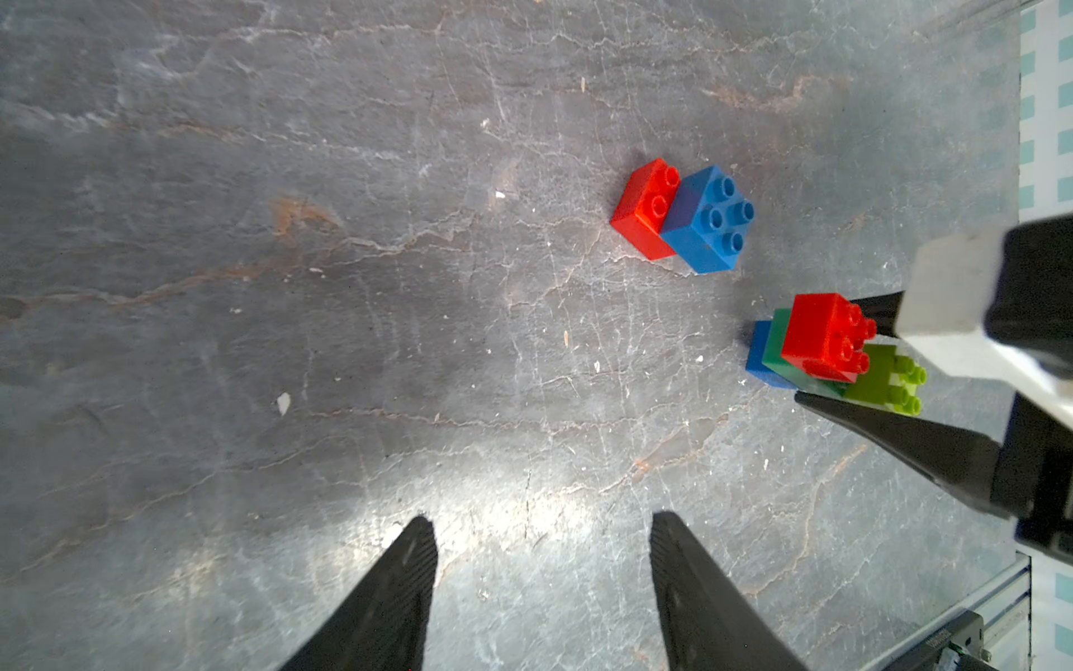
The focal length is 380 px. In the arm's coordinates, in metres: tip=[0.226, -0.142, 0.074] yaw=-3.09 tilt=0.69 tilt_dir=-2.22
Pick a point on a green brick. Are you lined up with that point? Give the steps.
Green brick: at (884, 387)
Where the gripper would land if it went straight down: (465, 466)
Error right in the picture ≈ 0.188 m
Error up in the picture ≈ 0.025 m
Picture right, in the arm's axes = (cos(yaw), sin(yaw)) = (cos(-3.09), sin(-3.09)) = (-0.999, -0.052)
Picture up, in the arm's axes = (-sin(yaw), cos(yaw)) = (0.052, -0.999)
Move = error right × picture right + error up × picture up = 0.188 × (-0.999, -0.052) + 0.025 × (0.052, -0.999) = (-0.187, -0.035) m
Goal = tip + move = (0.226, -0.142) + (-0.187, -0.035) = (0.039, -0.177) m
Distance to move = √((-0.187)² + (-0.035)²) = 0.190 m
Lined up (within 0.02 m)? 0.190 ≥ 0.02, so no
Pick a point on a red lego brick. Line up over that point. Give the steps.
Red lego brick: at (829, 329)
Where the gripper would land if it went straight down: (465, 466)
Error right in the picture ≈ 0.152 m
Error up in the picture ≈ 0.051 m
Picture right, in the arm's axes = (cos(yaw), sin(yaw)) = (cos(-3.09), sin(-3.09)) = (-0.999, -0.052)
Picture up, in the arm's axes = (-sin(yaw), cos(yaw)) = (0.052, -0.999)
Move = error right × picture right + error up × picture up = 0.152 × (-0.999, -0.052) + 0.051 × (0.052, -0.999) = (-0.149, -0.059) m
Goal = tip + move = (0.226, -0.142) + (-0.149, -0.059) = (0.077, -0.201) m
Distance to move = √((-0.149)² + (-0.059)²) = 0.160 m
Lined up to begin with (within 0.02 m)? 0.160 ≥ 0.02, so no
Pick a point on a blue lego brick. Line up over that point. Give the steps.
Blue lego brick: at (710, 217)
Where the gripper would land if it went straight down: (465, 466)
Error right in the picture ≈ 0.092 m
Error up in the picture ≈ 0.095 m
Picture right, in the arm's axes = (cos(yaw), sin(yaw)) = (cos(-3.09), sin(-3.09)) = (-0.999, -0.052)
Picture up, in the arm's axes = (-sin(yaw), cos(yaw)) = (0.052, -0.999)
Move = error right × picture right + error up × picture up = 0.092 × (-0.999, -0.052) + 0.095 × (0.052, -0.999) = (-0.087, -0.100) m
Goal = tip + move = (0.226, -0.142) + (-0.087, -0.100) = (0.139, -0.242) m
Distance to move = √((-0.087)² + (-0.100)²) = 0.133 m
Lined up to begin with (within 0.02 m)? 0.133 ≥ 0.02, so no
